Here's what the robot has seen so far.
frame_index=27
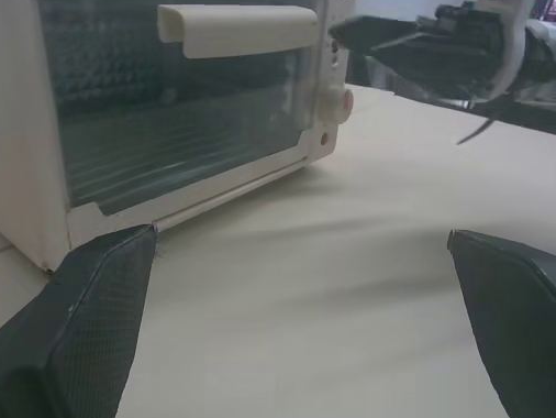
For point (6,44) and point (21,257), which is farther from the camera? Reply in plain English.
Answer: Point (21,257), by depth.
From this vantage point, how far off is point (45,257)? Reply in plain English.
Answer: About 23.7 cm from the camera.
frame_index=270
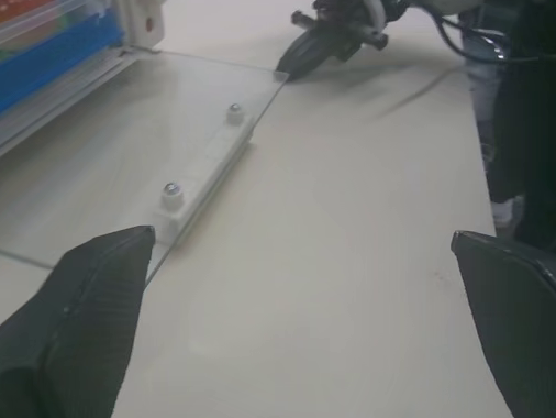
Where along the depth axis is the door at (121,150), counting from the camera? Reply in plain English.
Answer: 30.7 cm from the camera.
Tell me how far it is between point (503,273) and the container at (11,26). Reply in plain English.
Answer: I'd say 28.5 cm.
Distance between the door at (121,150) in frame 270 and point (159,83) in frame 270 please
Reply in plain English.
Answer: It comes to 10.6 cm.
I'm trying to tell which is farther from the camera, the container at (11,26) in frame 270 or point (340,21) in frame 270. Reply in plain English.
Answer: Point (340,21) in frame 270 is further.
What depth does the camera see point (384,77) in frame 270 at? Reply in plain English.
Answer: 40.7 cm from the camera.
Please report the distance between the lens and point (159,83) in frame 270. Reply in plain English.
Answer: Point (159,83) in frame 270 sits about 38.6 cm away.
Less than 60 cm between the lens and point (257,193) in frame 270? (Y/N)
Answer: Y
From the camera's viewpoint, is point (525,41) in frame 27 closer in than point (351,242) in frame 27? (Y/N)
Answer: Y
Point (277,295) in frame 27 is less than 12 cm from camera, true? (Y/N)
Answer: N
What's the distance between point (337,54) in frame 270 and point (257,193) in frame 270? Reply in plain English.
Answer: About 20.6 cm apart.
